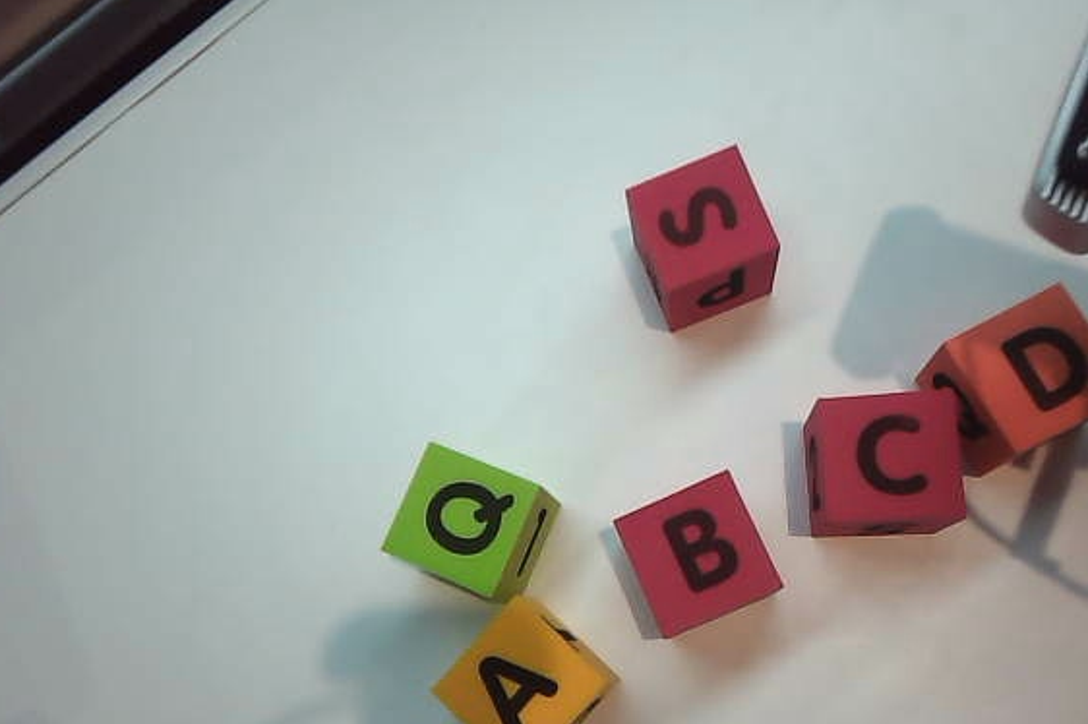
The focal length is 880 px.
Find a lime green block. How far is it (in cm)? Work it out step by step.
Pixel: (471, 523)
Opposite edges: (448, 579), (496, 469)
Size in the image = √((496 − 448)² + (579 − 469)²) = 120 px
Physical size ≈ 4.8 cm
Distance from the camera = focal length × physical size ÷ size in the image = 880 × 4.8 ÷ 120 = 35.2 cm
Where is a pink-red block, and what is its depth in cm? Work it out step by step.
Pixel: (703, 233)
Opposite edges: (676, 168), (733, 306)
Size in the image = √((733 − 676)² + (306 − 168)²) = 149 px
Physical size ≈ 6.6 cm
Distance from the camera = focal length × physical size ÷ size in the image = 880 × 6.6 ÷ 149 = 39.0 cm
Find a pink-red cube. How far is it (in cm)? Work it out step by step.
Pixel: (703, 564)
Opposite edges: (671, 496), (723, 613)
Size in the image = √((723 − 671)² + (613 − 496)²) = 128 px
Physical size ≈ 4.9 cm
Distance from the camera = focal length × physical size ÷ size in the image = 880 × 4.9 ÷ 128 = 33.7 cm
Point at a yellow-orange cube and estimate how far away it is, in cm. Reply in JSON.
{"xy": [527, 684], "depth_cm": 33.8}
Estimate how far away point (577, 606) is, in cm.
39.1
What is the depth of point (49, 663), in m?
0.422
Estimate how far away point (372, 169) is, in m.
0.449
